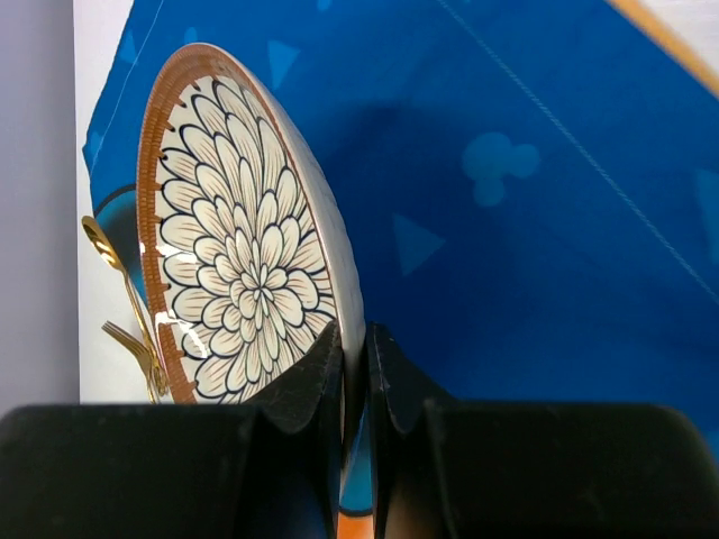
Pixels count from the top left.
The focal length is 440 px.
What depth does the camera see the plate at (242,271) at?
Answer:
Around 23.1 centimeters.
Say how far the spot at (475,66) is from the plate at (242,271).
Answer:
Looks like 15.3 centimeters.
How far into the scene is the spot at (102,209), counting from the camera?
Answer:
45.1 centimeters or so.
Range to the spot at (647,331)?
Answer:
I'd estimate 17.6 centimeters.
